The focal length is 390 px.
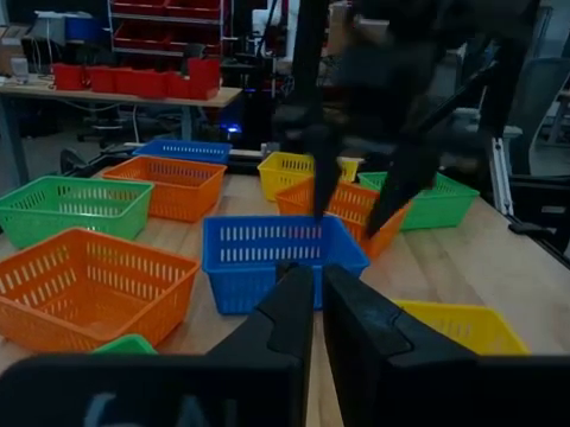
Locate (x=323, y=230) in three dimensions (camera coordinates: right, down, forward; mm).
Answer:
(48, 21, 477)

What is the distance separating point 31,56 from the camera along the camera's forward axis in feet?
8.575

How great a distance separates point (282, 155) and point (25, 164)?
276.8 centimetres

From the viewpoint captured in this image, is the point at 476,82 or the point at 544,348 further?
the point at 476,82

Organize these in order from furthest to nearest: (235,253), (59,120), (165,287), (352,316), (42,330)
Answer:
(59,120), (235,253), (165,287), (42,330), (352,316)

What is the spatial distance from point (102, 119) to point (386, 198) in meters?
4.030

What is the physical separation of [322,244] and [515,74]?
1.467 ft

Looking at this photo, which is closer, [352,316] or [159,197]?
[352,316]

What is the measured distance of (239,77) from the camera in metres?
2.681

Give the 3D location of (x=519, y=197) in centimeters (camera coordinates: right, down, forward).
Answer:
(43.5, -3.0, 70.6)

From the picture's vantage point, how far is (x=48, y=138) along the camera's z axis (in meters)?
3.759

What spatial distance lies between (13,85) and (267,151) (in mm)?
2056

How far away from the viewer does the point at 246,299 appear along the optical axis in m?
0.364

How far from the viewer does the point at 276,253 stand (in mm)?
475

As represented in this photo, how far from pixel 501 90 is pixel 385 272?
0.405 metres

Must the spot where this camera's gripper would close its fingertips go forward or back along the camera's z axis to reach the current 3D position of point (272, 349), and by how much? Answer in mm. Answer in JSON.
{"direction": "back", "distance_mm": 50}

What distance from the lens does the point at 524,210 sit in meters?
0.715

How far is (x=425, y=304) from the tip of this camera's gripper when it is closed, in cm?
23.5

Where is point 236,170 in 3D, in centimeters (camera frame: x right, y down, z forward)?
(-9.8, -8.8, 78.5)

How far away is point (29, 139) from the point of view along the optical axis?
367.1 cm

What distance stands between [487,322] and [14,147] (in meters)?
3.114

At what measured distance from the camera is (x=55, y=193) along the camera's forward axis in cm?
52.0

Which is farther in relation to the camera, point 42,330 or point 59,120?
point 59,120

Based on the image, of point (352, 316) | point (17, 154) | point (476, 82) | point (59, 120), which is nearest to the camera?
point (352, 316)

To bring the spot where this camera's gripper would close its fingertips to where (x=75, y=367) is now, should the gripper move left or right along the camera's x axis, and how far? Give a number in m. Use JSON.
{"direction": "left", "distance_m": 0.029}

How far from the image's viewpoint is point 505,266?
495mm

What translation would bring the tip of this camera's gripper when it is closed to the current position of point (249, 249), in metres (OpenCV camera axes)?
(-0.054, 0.024, 0.360)
